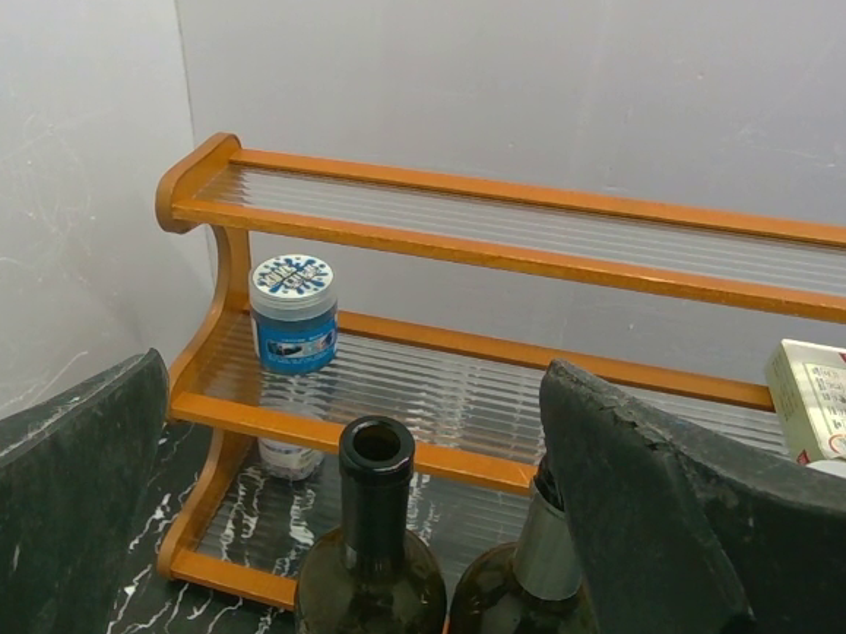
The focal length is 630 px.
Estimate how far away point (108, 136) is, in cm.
52.9
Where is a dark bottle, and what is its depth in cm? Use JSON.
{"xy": [371, 590], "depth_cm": 27.3}
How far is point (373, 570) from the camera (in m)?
0.27
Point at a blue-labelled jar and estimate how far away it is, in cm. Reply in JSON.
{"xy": [294, 276], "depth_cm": 45.6}
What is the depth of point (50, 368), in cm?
51.6
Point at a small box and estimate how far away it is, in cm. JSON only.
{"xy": [832, 403], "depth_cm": 40.3}
